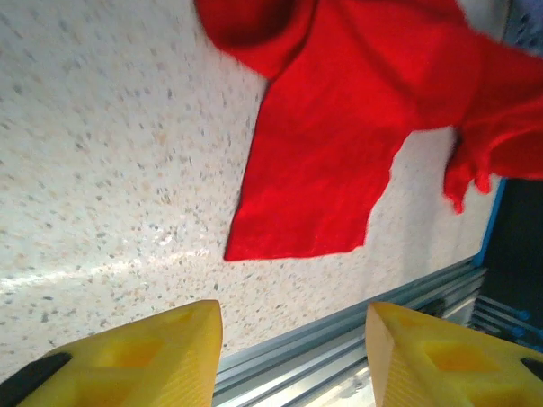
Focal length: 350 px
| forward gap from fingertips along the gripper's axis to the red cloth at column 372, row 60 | 0.218 m. |
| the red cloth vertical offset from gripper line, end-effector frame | Up by 0.040 m. |
